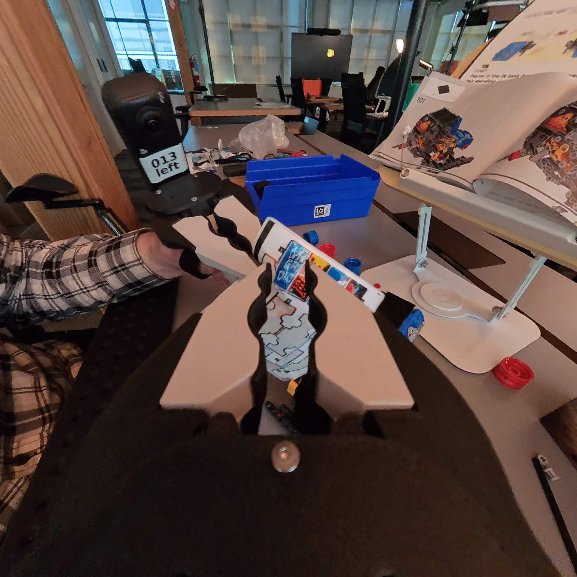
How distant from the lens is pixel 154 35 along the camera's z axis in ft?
15.773

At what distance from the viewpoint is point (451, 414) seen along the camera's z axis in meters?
0.061

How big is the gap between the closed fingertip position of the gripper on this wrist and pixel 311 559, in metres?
0.128

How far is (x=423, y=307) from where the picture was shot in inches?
14.63

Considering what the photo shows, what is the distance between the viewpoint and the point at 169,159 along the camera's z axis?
0.223m

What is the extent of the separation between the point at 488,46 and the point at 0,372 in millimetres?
703

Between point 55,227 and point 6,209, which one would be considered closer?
point 55,227

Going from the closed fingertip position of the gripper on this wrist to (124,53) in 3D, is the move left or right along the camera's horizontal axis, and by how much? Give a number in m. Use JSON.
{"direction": "left", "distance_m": 3.227}

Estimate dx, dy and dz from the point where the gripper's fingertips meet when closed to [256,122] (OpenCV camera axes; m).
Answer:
(-0.119, -0.600, 0.745)

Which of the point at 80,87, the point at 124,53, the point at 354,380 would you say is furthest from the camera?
the point at 124,53

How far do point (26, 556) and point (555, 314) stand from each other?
644mm

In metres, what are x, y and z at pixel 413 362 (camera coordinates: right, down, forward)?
(0.039, 0.023, 0.074)

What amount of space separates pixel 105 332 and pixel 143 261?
0.104m

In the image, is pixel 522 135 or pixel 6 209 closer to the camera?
pixel 522 135

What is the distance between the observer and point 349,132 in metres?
2.556

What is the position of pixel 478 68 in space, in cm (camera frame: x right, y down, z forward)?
(25.1, -29.1, 31.9)

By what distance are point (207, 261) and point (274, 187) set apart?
361mm

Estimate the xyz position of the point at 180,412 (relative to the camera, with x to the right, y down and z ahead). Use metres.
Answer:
(-0.027, 0.031, 0.061)

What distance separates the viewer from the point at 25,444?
0.772ft

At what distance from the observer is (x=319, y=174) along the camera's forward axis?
0.717 meters

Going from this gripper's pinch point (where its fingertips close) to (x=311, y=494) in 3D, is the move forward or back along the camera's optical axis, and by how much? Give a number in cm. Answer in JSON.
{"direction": "back", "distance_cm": 10.8}

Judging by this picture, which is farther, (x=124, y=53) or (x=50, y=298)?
(x=124, y=53)

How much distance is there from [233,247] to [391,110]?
113.7 cm

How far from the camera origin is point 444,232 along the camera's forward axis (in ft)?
1.853

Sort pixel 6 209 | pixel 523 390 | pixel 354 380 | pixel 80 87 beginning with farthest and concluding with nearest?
pixel 6 209
pixel 80 87
pixel 523 390
pixel 354 380

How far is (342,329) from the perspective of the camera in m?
0.086

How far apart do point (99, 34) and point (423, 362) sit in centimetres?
662.8
